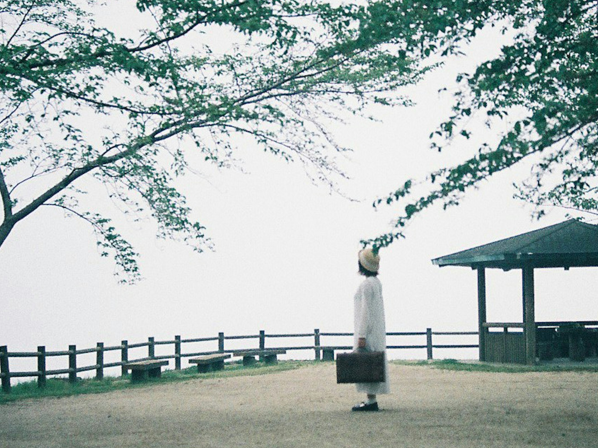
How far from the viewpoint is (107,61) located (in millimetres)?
13124

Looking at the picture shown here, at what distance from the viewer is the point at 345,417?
37.6 feet

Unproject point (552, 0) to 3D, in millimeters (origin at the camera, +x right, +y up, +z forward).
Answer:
(2547, 2258, 9322)

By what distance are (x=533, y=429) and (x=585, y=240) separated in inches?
513

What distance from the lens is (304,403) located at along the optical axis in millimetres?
13623

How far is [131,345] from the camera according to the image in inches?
930

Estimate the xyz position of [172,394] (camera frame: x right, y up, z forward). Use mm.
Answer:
(-2143, -2904, 16536)

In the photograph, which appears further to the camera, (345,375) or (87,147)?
(87,147)

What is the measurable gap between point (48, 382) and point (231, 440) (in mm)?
11399

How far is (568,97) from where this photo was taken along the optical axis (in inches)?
398

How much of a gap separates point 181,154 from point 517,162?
1009 cm

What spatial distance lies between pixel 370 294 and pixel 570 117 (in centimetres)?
400

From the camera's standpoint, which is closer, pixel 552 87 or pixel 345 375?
pixel 552 87

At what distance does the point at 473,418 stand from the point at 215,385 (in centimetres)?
826

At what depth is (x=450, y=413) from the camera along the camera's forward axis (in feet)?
38.0

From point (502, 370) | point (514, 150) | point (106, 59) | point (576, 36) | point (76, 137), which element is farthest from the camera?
point (502, 370)

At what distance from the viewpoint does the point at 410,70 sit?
47.5ft

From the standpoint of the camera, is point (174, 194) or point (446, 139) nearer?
point (446, 139)

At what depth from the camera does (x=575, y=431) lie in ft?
31.9

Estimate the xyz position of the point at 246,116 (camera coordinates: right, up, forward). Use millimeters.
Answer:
(-801, 1660, 14757)

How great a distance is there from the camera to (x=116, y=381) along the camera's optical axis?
2110cm

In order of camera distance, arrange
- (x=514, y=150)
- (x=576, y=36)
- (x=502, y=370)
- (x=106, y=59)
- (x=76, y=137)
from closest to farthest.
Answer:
(x=514, y=150) < (x=576, y=36) < (x=106, y=59) < (x=76, y=137) < (x=502, y=370)

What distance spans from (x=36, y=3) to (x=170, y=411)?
895 cm
